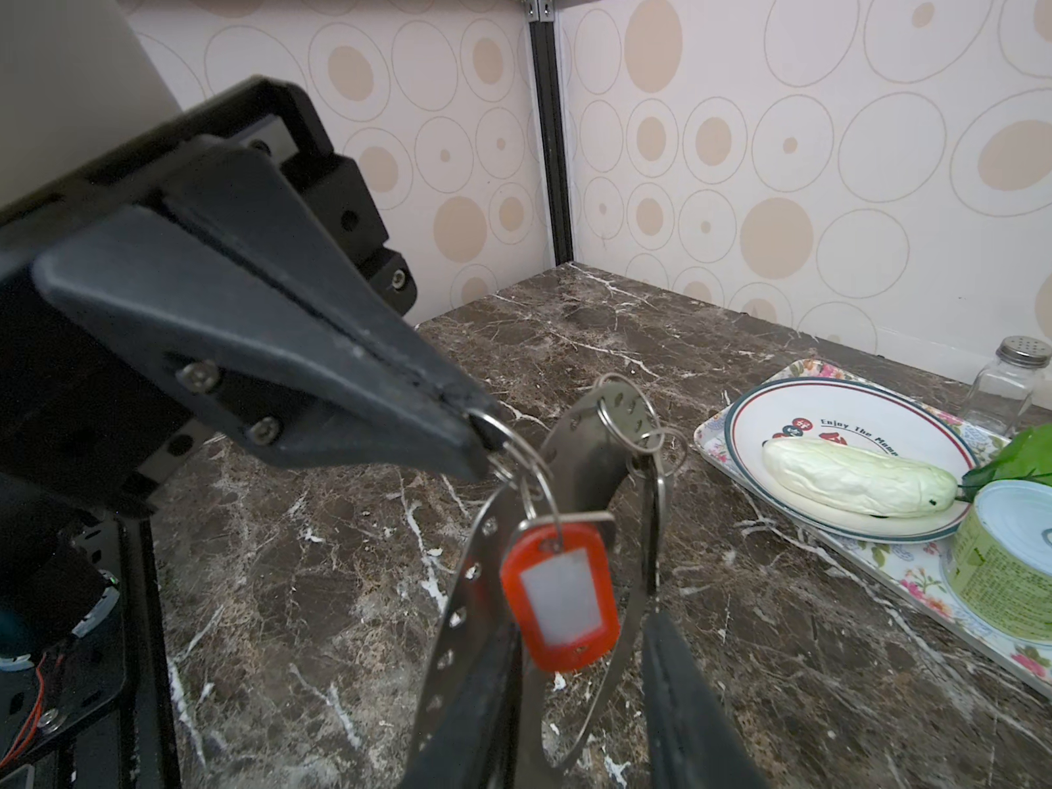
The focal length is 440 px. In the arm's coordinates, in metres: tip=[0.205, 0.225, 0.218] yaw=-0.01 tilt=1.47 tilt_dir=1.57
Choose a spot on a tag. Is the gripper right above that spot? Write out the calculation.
Tag: pixel (557, 584)
Going straight down, the gripper lands at: (583, 643)
Error right in the image ≈ -0.004 m
Error up in the image ≈ 0.002 m
Image right, in the arm's axes = (cos(yaw), sin(yaw)) = (cos(-0.01), sin(-0.01)) = (1.000, -0.010)
Image up, in the arm's axes = (-sin(yaw), cos(yaw)) = (0.010, 1.000)
Move = error right · image right + error up · image up = -0.004 · (1.000, -0.010) + 0.002 · (0.010, 1.000) = (-0.004, 0.002) m
Target = tip + move = (0.205, 0.225) + (-0.004, 0.002) = (0.201, 0.227) m
Distance to move = √((-0.004)² + 0.002²) = 0.004 m
Lined up (within 0.02 m)? 0.004 < 0.02, so yes
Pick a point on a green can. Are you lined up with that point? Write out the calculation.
Green can: pixel (1044, 560)
Going straight down, the gripper lands at: (583, 643)
Error right in the image ≈ 0.256 m
Error up in the image ≈ 0.117 m
Image right, in the arm's axes = (cos(yaw), sin(yaw)) = (cos(-0.01), sin(-0.01)) = (1.000, -0.010)
Image up, in the arm's axes = (-sin(yaw), cos(yaw)) = (0.010, 1.000)
Move = error right · image right + error up · image up = 0.256 · (1.000, -0.010) + 0.117 · (0.010, 1.000) = (0.257, 0.114) m
Target = tip + move = (0.205, 0.225) + (0.257, 0.114) = (0.462, 0.339) m
Distance to move = √(0.257² + 0.114²) = 0.281 m
Lined up (within 0.02 m)? 0.281 ≥ 0.02, so no
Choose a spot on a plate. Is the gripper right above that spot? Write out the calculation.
Plate: pixel (855, 415)
Going straight down, the gripper lands at: (583, 643)
Error right in the image ≈ 0.258 m
Error up in the image ≈ 0.311 m
Image right, in the arm's axes = (cos(yaw), sin(yaw)) = (cos(-0.01), sin(-0.01)) = (1.000, -0.010)
Image up, in the arm's axes = (-sin(yaw), cos(yaw)) = (0.010, 1.000)
Move = error right · image right + error up · image up = 0.258 · (1.000, -0.010) + 0.311 · (0.010, 1.000) = (0.261, 0.308) m
Target = tip + move = (0.205, 0.225) + (0.261, 0.308) = (0.466, 0.533) m
Distance to move = √(0.261² + 0.308²) = 0.404 m
Lined up (within 0.02 m)? 0.404 ≥ 0.02, so no
